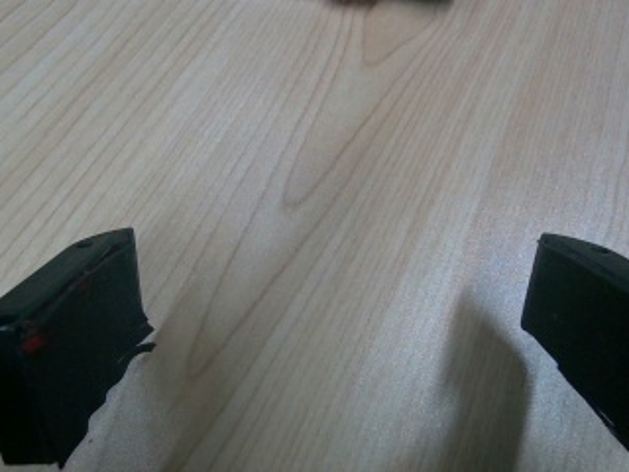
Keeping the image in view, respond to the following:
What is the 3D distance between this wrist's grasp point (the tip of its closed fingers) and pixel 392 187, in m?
0.029

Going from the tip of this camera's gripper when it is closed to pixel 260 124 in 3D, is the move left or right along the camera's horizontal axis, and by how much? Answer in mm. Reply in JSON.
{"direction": "left", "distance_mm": 20}

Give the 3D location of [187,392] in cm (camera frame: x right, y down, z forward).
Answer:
(-2.9, 3.6, 9.6)

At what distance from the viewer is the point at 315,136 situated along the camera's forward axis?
0.421 feet

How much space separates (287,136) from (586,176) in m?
0.087

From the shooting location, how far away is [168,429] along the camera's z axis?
93 millimetres

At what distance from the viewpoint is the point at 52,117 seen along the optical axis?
12.9cm

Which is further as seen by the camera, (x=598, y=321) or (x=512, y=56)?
(x=512, y=56)

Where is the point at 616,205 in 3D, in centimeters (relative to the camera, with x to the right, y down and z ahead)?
(8.3, -0.8, 12.2)

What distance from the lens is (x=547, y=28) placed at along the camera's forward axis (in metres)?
0.152

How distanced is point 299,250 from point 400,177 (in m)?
0.036

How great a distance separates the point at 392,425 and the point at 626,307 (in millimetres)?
52

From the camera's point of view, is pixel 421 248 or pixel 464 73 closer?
pixel 421 248

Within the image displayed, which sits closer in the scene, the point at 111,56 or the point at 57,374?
the point at 57,374

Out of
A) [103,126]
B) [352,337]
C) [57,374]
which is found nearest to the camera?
[57,374]

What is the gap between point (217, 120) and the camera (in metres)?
0.130

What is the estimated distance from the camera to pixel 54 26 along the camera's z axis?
14.7 cm

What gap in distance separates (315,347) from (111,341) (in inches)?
1.81

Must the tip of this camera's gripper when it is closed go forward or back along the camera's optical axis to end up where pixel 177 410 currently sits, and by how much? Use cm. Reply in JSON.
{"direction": "back", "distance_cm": 1.9}

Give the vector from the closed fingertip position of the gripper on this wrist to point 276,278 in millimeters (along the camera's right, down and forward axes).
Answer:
(-14, 3, -5)

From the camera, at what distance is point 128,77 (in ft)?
0.449

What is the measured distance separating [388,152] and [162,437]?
95 millimetres

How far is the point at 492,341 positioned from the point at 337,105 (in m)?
0.081

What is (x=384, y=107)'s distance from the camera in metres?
0.134

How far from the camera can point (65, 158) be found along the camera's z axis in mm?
123

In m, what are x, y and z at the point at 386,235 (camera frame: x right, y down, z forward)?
(0.019, 0.000, 0.115)

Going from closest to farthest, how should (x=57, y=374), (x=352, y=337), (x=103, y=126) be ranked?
1. (x=57, y=374)
2. (x=352, y=337)
3. (x=103, y=126)
